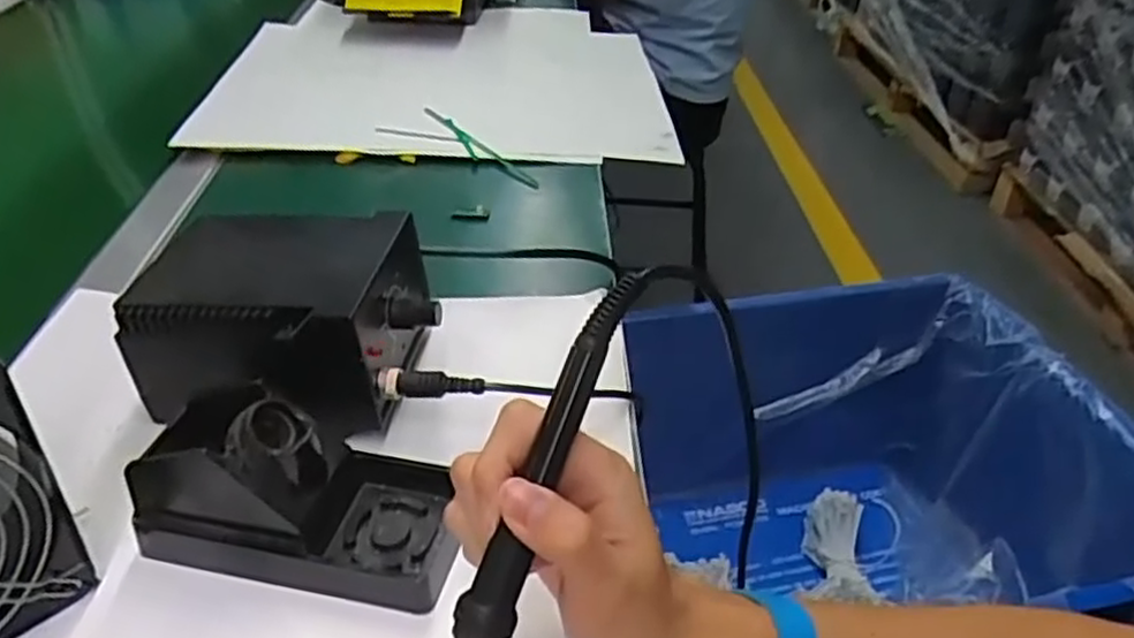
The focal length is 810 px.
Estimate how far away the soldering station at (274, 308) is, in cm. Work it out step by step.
Endpoints: (115, 318), (433, 318)
True size ≈ 18.9 cm
Apparent size = 433 − 115 = 318 px
Depth = focal length × true size / apparent size = 810 × 18.9 / 318 = 48.1 cm
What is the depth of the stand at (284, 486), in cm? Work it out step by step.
Endpoints: (125, 476), (456, 544)
True size ≈ 16.7 cm
Apparent size = √((456 − 125)² + (544 − 476)²) = 338 px
Depth = focal length × true size / apparent size = 810 × 16.7 / 338 = 40.0 cm
